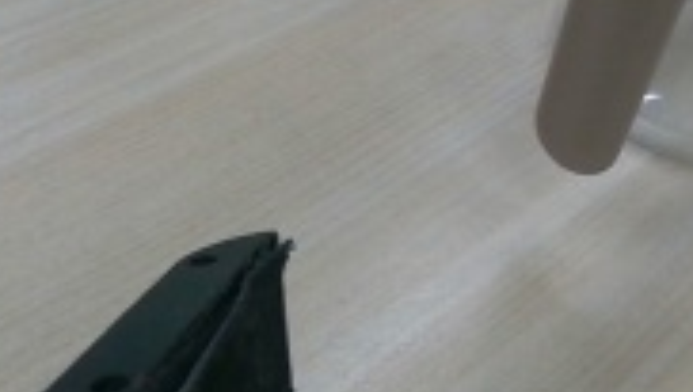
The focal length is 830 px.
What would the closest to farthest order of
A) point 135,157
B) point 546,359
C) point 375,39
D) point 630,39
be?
point 630,39 → point 546,359 → point 135,157 → point 375,39

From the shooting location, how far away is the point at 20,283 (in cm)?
16.2

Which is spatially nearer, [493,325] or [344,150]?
[493,325]

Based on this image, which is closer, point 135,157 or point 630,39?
point 630,39

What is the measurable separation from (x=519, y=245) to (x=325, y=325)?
0.138ft

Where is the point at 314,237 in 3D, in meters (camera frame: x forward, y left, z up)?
(0.167, 0.006, -0.008)

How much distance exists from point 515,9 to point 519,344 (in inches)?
3.78

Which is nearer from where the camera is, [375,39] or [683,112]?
[683,112]

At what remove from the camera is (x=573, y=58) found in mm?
132

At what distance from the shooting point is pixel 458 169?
0.177 metres

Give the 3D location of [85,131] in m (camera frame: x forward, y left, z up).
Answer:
(0.184, 0.053, 0.013)

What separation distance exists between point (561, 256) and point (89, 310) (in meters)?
0.089

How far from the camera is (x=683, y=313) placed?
15.4cm

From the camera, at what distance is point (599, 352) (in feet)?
0.490

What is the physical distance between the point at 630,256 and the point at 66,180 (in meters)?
0.114

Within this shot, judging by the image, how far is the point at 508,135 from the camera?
0.598ft

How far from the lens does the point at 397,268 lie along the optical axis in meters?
0.162

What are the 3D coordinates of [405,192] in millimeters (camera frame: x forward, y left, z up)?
(173, -13, 1)

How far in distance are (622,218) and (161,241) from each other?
93 millimetres

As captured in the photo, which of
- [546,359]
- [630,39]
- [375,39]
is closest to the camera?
[630,39]

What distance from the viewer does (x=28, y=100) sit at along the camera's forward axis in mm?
189

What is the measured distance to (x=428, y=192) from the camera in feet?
0.568
